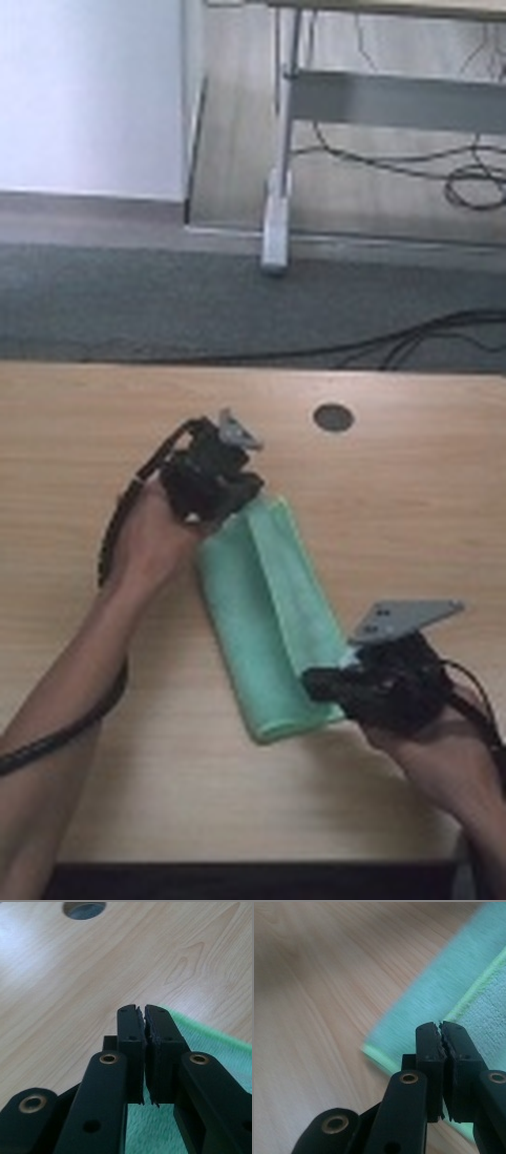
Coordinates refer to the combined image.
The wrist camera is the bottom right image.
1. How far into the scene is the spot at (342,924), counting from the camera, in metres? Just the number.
0.259
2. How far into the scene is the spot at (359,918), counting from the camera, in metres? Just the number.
0.256
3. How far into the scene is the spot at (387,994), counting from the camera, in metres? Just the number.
0.192
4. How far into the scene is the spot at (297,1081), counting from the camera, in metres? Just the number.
0.178
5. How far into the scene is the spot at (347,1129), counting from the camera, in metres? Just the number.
0.056
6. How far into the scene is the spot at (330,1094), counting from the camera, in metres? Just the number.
0.165
